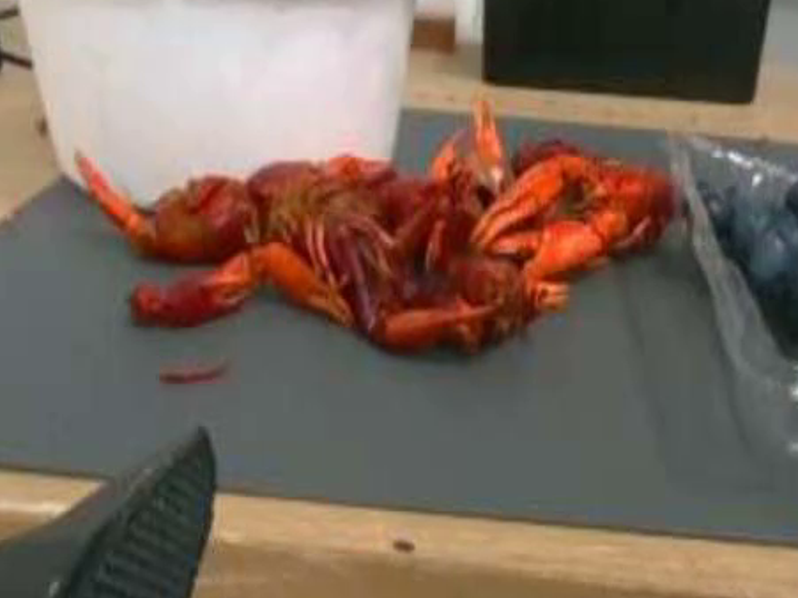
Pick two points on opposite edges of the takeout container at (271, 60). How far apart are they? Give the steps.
True size ≈ 18.3 cm
Opposite edges: (34, 60), (406, 60)
Apparent size = 406 - 34 = 372 px
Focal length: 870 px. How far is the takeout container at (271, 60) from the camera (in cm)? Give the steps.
Depth = focal length * true size / apparent size = 870 * 18.3 / 372 = 42.8 cm
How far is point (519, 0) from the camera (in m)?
0.69
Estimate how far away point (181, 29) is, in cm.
38.8
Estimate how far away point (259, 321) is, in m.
0.35
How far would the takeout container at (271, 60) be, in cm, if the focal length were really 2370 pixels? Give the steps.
Depth = focal length * true size / apparent size = 2370 * 18.3 / 372 = 116.6 cm
